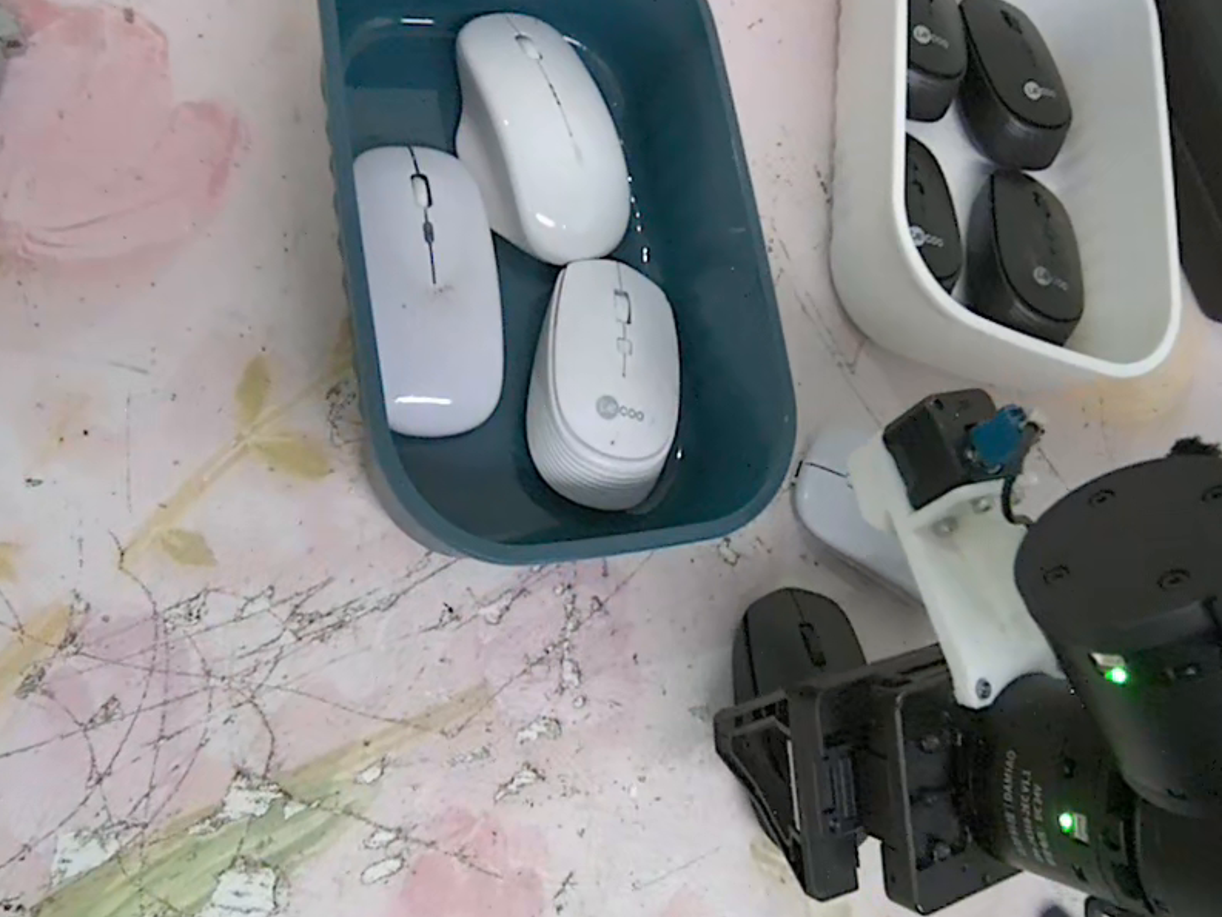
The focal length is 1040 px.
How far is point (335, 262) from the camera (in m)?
0.413
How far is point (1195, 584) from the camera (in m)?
0.224
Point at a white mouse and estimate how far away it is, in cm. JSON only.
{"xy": [537, 125], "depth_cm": 42.5}
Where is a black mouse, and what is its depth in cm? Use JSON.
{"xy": [1019, 113], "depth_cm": 53.2}
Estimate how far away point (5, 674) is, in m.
0.336
